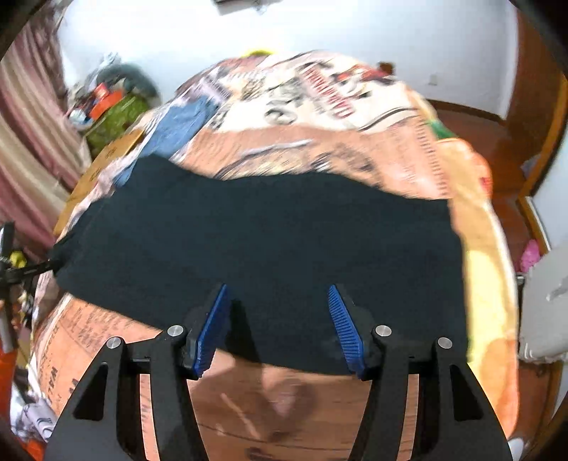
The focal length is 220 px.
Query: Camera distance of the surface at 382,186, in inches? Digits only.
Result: 9.4
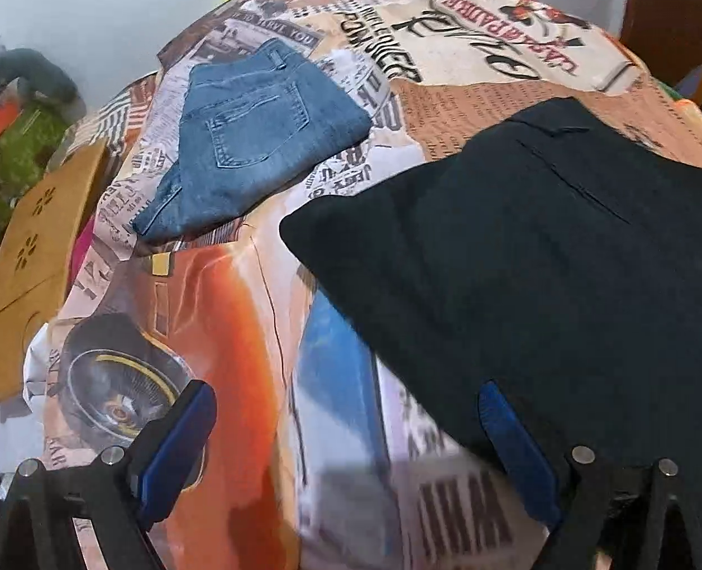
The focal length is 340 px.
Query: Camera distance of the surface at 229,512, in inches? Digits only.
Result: 6.3
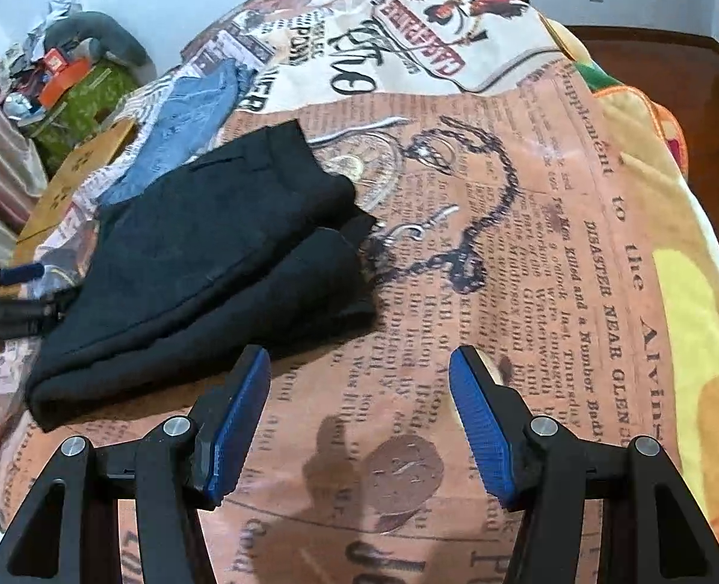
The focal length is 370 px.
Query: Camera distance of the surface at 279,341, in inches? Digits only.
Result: 7.4
